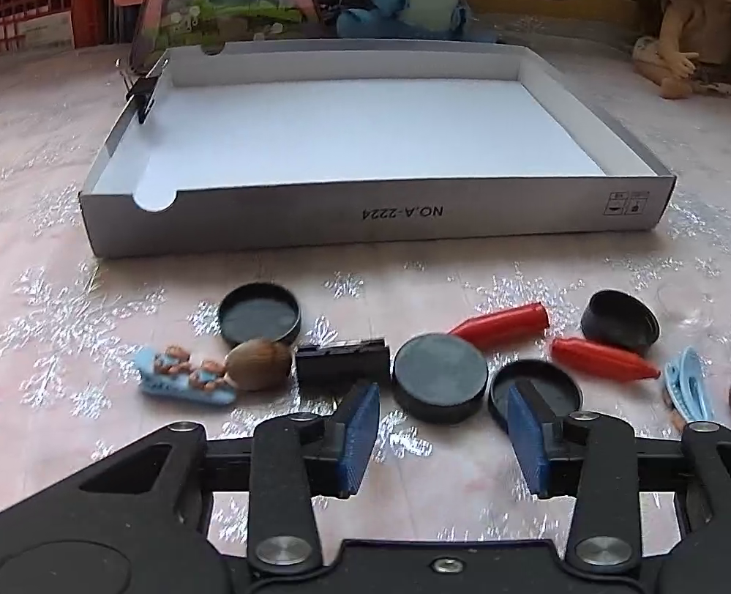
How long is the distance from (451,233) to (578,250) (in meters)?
0.067

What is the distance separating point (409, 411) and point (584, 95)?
0.287 meters

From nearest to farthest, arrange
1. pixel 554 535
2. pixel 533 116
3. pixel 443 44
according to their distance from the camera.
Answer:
pixel 554 535
pixel 533 116
pixel 443 44

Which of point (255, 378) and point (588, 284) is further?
point (588, 284)

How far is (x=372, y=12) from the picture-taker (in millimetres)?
442

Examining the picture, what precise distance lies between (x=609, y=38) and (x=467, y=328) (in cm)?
53.8

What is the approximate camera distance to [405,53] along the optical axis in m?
0.413

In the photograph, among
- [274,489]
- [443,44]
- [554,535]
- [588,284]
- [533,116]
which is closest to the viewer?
[274,489]

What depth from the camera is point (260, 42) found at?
0.395 m

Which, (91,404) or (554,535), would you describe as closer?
(554,535)

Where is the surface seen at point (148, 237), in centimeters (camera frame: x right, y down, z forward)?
(-10.0, -2.5, 23.5)

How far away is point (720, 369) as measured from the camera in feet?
0.665

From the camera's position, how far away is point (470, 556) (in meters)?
0.061

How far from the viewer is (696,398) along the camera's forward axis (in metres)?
0.184

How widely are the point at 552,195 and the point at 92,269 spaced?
22.4cm

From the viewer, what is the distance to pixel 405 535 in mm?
153

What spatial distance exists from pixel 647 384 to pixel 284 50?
1.165 ft

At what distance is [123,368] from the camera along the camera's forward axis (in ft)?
0.644

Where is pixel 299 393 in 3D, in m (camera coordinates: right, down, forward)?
(-0.024, 0.034, 0.192)

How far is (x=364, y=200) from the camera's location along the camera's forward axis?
23.8 cm

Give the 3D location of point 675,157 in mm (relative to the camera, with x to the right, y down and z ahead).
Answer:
(234, -105, 357)

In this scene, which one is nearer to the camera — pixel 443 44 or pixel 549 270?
pixel 549 270

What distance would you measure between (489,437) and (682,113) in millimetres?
422
